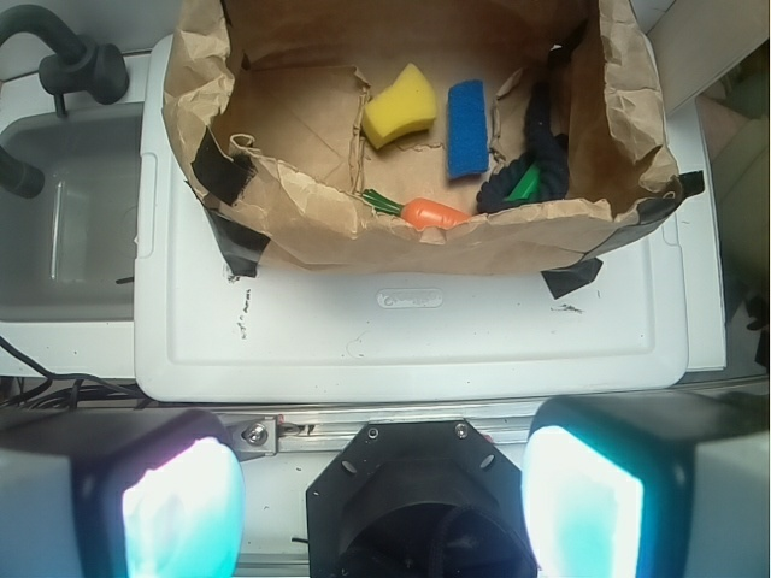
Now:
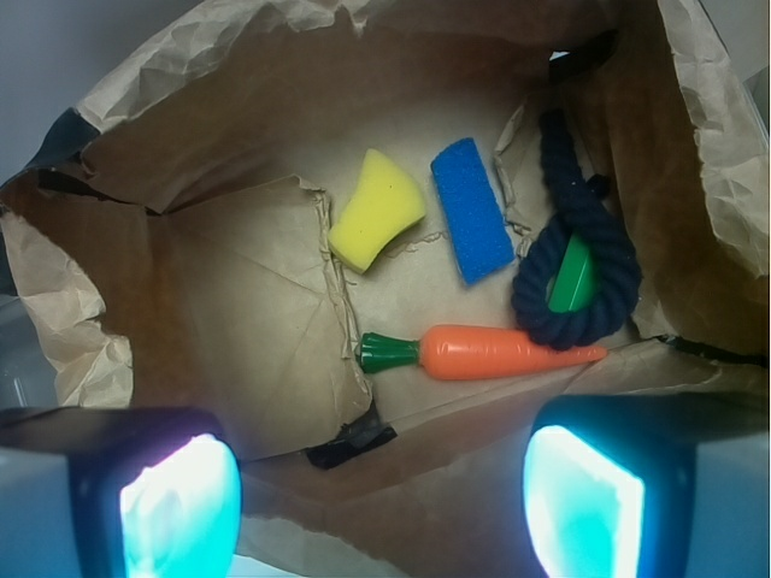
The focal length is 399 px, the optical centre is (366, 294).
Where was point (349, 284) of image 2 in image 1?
[366, 158]
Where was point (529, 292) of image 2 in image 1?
[491, 191]
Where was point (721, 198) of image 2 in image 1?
[615, 108]
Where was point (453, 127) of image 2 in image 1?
[472, 75]
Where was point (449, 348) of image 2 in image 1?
[423, 213]
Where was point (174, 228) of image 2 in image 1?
[252, 82]
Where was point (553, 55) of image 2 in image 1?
[553, 47]
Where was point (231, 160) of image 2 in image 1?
[311, 48]
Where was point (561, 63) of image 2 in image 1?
[556, 54]
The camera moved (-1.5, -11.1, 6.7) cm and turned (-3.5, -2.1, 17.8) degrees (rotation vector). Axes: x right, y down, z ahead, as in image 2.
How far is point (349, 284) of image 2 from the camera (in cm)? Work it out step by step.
Same point in image 1: (366, 158)
Lens distortion: small
Corrected for the turn = (366, 158) rotated by (3.5, 2.1, -17.8) degrees = (334, 135)
Parallax in y = 135 - 284 = -149 px
Pixels from centre = 135 - 294 = -159 px
Depth = (focal length × move down - pixels from centre × move ahead) / parallax = (399 × (-11.1) - (-159) × 6.7) / (-149) = (-4428.9 - (-1065.3)) / (-149) = -3363.6 / (-149) = 22.6 cm
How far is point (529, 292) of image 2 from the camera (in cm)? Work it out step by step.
Same point in image 1: (491, 191)
Lens distortion: small
Corrected for the turn = (491, 191) rotated by (3.5, 2.1, -17.8) degrees = (467, 127)
Parallax in y = 127 - 292 = -165 px
Pixels from centre = 127 - 294 = -167 px
Depth = (focal length × move down - pixels from centre × move ahead) / parallax = (399 × (-11.1) - (-167) × 6.7) / (-165) = (-4428.9 - (-1118.9)) / (-165) = -3310 / (-165) = 20.1 cm
